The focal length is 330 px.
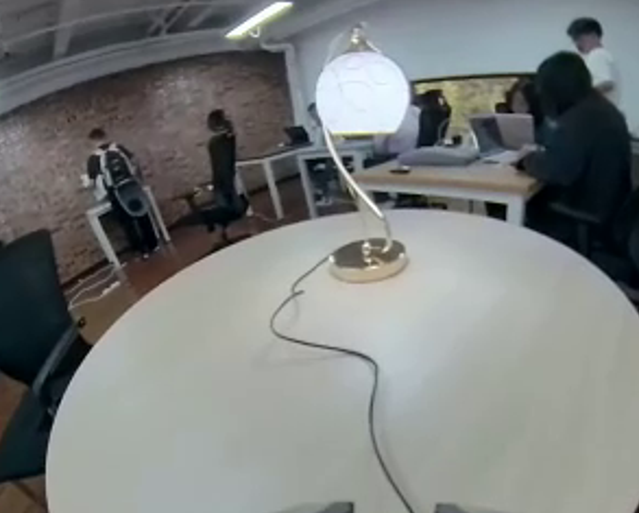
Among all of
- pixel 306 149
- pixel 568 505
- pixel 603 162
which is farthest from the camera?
pixel 306 149

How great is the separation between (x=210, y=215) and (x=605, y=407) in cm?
292.1

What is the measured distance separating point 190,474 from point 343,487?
16.8 centimetres

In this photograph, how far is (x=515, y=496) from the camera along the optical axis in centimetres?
18.3

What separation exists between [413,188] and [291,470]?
1.174 m

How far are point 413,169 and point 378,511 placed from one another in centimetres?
135.6

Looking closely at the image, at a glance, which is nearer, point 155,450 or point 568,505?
point 568,505

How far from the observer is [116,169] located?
4.191m

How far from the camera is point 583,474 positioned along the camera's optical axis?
0.580 ft

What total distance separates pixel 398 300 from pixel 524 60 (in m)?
3.838

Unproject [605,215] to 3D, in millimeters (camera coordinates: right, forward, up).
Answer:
(990, 939, 215)

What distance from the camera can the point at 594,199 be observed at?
954mm

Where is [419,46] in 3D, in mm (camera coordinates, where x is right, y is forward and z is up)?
(1078, 3789, 2592)

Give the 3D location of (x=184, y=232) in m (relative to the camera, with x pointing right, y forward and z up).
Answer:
(-1.966, 4.937, 0.396)

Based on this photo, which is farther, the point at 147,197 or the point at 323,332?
the point at 147,197

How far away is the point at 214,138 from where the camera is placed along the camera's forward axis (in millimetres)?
2627

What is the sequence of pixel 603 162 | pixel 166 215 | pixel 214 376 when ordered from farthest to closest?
pixel 166 215 → pixel 603 162 → pixel 214 376

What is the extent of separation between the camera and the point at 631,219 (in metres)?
0.888

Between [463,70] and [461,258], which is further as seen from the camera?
[463,70]

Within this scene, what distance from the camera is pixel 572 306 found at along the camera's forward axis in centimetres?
38.6

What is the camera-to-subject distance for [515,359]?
0.325 metres

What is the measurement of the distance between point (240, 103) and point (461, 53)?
11.093 feet

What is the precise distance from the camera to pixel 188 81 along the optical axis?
16.232 ft
